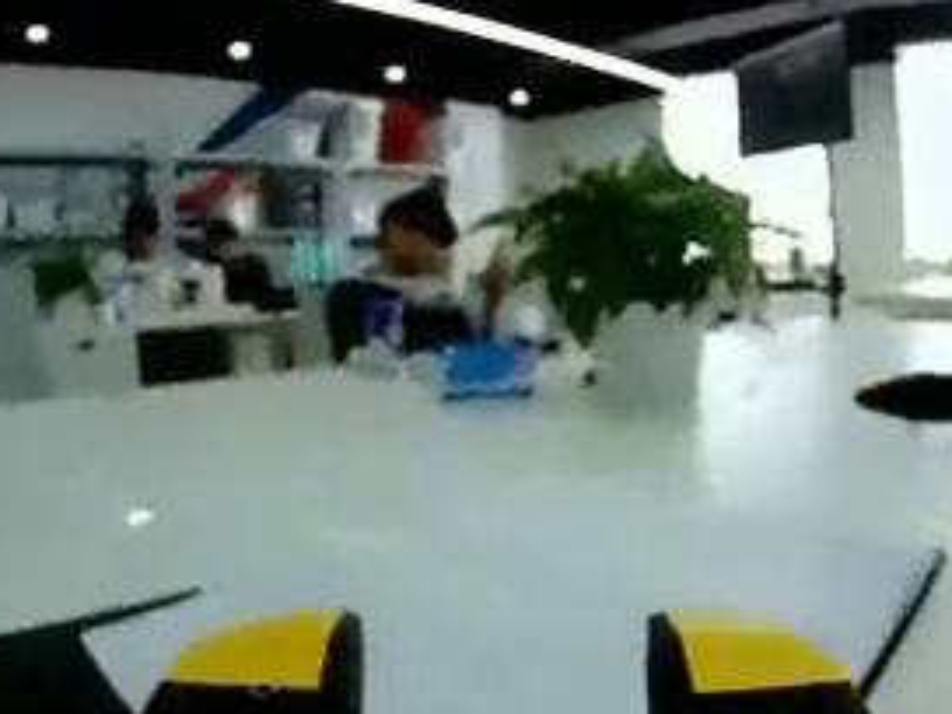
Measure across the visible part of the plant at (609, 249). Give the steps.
Physical size ≈ 27.3 cm
Edge pixels: (531, 279), (744, 198)
Size in the image = √((744 - 531)² + (279 - 198)²) = 228 px
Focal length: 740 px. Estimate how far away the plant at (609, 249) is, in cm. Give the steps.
Distance = focal length · physical size / size in the image = 740 · 27.3 / 228 = 88.6 cm
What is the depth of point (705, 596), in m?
0.355
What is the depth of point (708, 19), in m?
5.317
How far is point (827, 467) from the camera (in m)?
0.586
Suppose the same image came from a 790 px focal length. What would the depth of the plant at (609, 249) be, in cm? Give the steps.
Distance = focal length · physical size / size in the image = 790 · 27.3 / 228 = 94.6 cm
